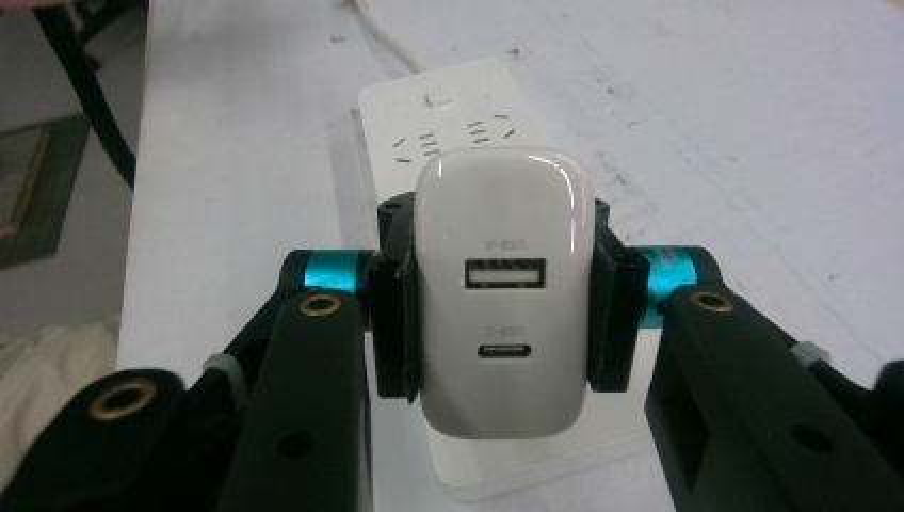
The power strip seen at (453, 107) is the goal; which way does the glossy white plug adapter move relative to the camera: farther or closer? Return JSON.
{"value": "farther"}
In the robot's view, is the glossy white plug adapter wider than 0.066 meters? Return JSON.
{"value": false}
Toward the power strip, does the glossy white plug adapter need to move up or down in the image? Return JSON.
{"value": "up"}
